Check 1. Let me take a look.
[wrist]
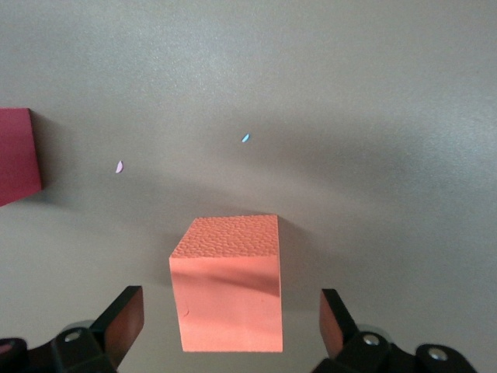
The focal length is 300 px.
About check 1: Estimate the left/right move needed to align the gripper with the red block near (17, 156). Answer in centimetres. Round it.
Around 14 centimetres to the left.
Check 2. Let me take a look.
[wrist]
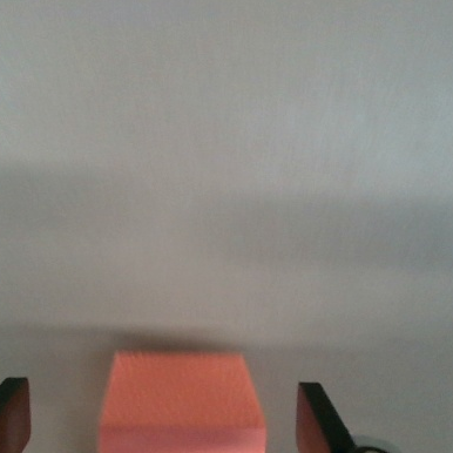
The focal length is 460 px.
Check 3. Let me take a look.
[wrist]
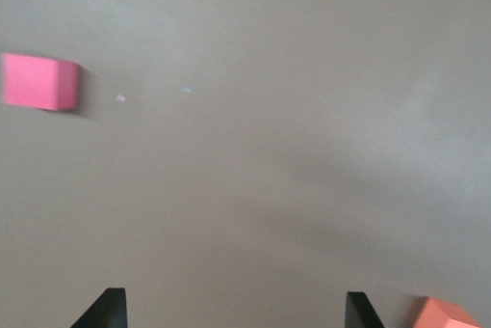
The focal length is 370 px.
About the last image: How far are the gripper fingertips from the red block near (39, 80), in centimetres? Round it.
roughly 41 centimetres
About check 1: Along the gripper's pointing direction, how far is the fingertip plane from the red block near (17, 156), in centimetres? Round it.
Close to 4 centimetres.
